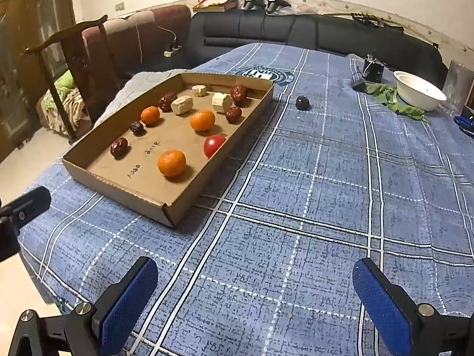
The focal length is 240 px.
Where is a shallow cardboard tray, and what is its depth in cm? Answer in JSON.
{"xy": [132, 181], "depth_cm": 25.0}
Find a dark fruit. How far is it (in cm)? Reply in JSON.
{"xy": [232, 115], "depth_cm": 32.8}
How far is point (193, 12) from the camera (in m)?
1.460
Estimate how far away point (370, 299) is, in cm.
8.4
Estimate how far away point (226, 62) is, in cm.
55.2
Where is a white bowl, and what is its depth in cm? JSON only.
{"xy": [414, 89], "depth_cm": 38.2}
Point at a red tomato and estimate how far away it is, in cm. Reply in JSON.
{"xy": [215, 141], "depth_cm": 26.3}
